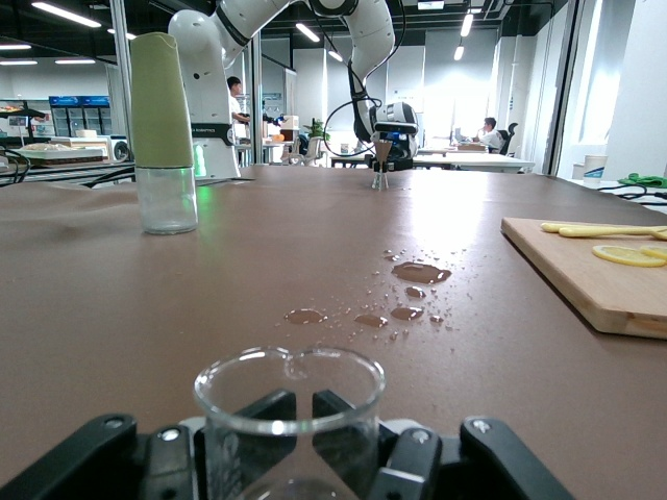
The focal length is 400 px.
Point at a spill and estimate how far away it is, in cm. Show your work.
Location: (411, 271)
Endpoints: (393, 268), (447, 278)
Span in the image = √((447 − 393)² + (278 − 268)²) = 55 px
Real span ≈ 5.2 cm
Distance from the camera = focal length × real span / span in the image = 400 × 5.2 / 55 = 37.8 cm
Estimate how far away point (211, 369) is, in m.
0.20
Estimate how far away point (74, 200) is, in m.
0.71
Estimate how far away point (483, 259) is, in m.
0.43
